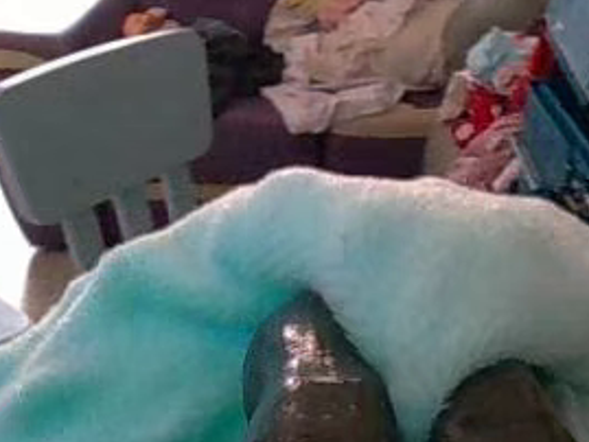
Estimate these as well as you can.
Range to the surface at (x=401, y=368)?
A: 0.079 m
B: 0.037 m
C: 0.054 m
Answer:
A
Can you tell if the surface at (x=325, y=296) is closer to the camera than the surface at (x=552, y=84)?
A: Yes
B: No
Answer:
A
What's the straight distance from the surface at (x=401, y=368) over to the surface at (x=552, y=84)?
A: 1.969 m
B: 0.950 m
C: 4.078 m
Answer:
B
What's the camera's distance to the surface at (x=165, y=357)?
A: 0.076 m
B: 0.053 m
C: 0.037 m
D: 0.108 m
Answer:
D
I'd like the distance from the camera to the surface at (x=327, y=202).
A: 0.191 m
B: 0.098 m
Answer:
B
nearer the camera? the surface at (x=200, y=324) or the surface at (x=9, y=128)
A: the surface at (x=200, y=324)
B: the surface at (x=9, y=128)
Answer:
A
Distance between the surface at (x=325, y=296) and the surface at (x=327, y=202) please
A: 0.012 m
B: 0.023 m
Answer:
A
